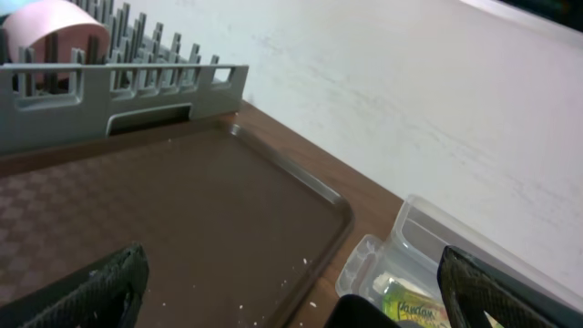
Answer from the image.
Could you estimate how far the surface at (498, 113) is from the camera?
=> 0.495 meters
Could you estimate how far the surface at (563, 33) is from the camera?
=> 0.439 meters
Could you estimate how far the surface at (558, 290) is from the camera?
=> 0.514 meters
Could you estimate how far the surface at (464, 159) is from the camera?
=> 0.537 meters
